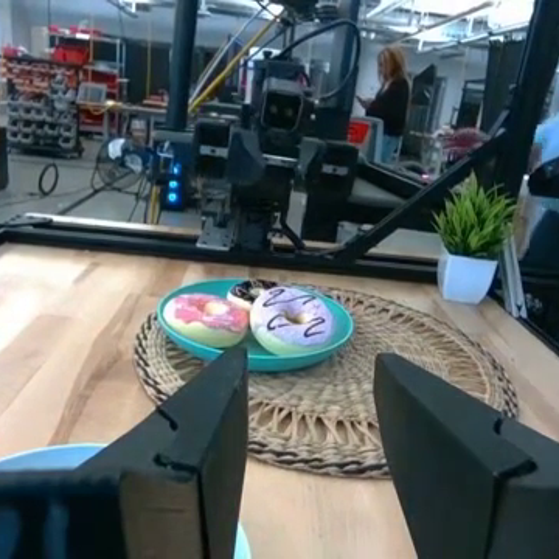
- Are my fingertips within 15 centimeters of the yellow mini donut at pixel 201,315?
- No.
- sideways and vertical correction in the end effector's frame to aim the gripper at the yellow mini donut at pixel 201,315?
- The sideways and vertical offset from the gripper's axis to the yellow mini donut at pixel 201,315 is 7.6 centimeters left and 12.1 centimeters down.
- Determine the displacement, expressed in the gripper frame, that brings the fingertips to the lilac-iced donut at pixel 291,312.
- In the end effector's own frame, reaching the lilac-iced donut at pixel 291,312 takes a move of 0.4 centimeters right, 12.1 centimeters down and 32.2 centimeters forward.
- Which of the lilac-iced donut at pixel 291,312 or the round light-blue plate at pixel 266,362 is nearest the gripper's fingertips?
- Checking the lilac-iced donut at pixel 291,312 against the round light-blue plate at pixel 266,362, the one nearer my gripper is the round light-blue plate.
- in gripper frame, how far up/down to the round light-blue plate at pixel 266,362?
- The up/down move of the end effector in its own frame that lines it up with the round light-blue plate at pixel 266,362 is 13.2 centimeters down.
